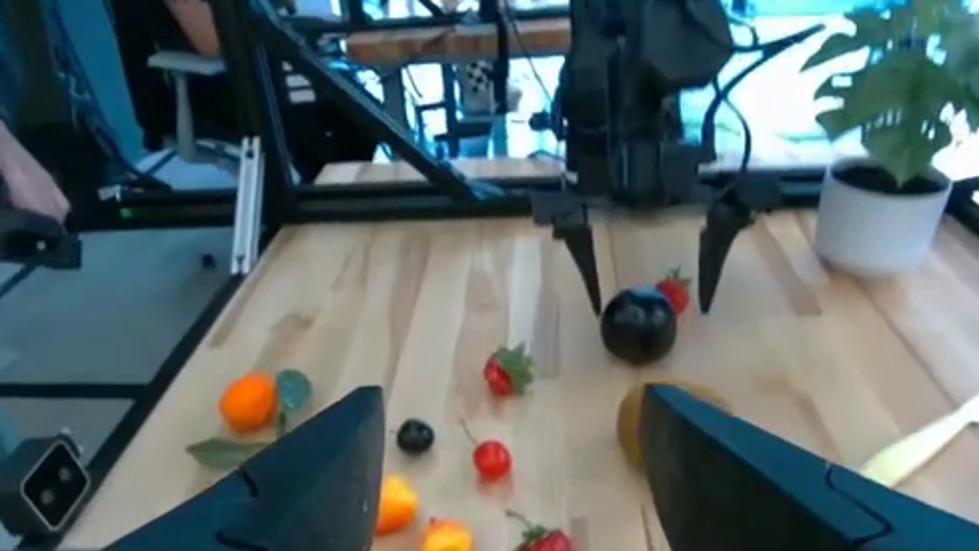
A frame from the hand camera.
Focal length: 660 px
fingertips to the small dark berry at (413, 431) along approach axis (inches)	11
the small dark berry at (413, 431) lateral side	left
